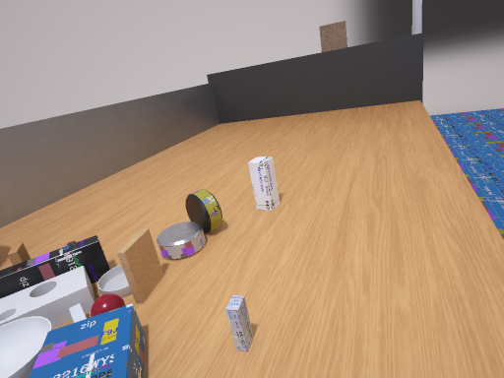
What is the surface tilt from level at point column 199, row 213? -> Roughly 89°
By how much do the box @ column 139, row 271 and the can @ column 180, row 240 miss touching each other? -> Roughly 4.0 cm
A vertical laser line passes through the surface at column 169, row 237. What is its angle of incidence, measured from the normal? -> Roughly 1°
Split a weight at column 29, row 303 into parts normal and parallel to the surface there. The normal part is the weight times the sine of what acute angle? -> Roughly 90°
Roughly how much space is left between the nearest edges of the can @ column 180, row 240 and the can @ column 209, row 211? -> Roughly 0.8 cm
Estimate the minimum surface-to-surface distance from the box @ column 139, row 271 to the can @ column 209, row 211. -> Roughly 12.0 cm
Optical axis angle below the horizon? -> Roughly 20°
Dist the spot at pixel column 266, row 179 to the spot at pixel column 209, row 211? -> Roughly 13.9 cm
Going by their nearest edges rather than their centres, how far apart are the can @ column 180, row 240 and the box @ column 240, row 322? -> Roughly 21.5 cm
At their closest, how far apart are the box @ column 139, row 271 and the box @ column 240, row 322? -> Roughly 17.0 cm
